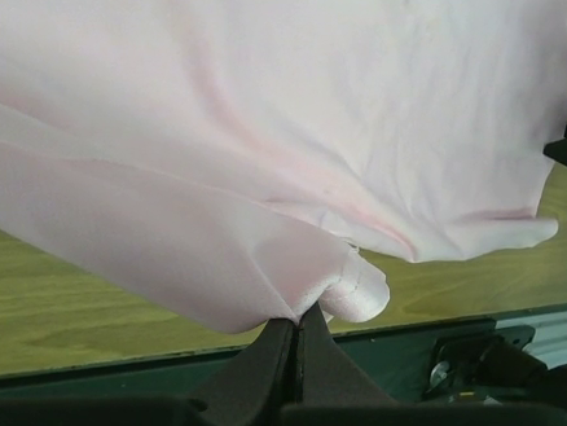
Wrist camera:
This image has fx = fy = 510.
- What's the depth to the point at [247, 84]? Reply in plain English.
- 288 mm, roughly.
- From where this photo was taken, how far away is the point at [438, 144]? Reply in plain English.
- About 394 mm from the camera.
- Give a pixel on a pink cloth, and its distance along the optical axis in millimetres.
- [329, 286], 151 mm
